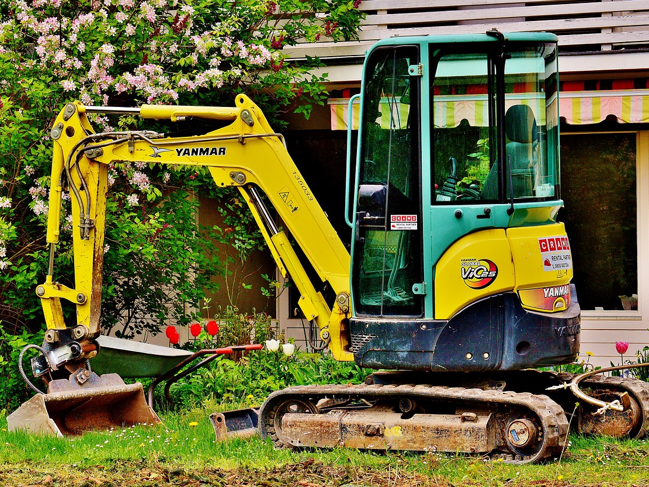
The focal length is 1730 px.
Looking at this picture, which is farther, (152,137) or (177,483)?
(152,137)

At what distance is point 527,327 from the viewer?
1163 cm

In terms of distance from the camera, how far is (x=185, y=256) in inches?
684

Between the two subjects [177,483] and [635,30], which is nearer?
[177,483]

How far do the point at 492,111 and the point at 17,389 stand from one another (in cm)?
655

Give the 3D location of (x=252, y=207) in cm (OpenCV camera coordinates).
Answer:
(-55, -27, 1333)

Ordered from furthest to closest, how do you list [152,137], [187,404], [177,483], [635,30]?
[635,30] > [187,404] > [152,137] > [177,483]

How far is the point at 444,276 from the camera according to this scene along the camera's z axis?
11.6 meters

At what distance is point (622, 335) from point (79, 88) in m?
7.12

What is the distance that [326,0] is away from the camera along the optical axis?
1925 cm

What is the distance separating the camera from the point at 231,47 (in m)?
17.5

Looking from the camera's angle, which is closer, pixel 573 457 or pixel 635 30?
pixel 573 457

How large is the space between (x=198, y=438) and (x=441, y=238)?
2.77 metres

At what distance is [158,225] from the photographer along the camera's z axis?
1627 cm

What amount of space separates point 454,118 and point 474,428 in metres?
2.09

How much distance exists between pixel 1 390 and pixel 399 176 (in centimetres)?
592

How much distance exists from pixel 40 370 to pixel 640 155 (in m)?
8.68

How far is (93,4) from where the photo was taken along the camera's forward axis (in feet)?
55.1

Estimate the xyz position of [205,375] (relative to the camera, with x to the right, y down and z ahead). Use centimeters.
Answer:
(-113, 126, 1649)

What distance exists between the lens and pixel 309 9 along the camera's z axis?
1922 cm

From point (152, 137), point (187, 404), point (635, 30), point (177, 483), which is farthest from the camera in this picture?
point (635, 30)

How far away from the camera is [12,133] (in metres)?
15.8

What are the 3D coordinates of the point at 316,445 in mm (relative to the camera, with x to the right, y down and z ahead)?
(-57, 1410, 12094)
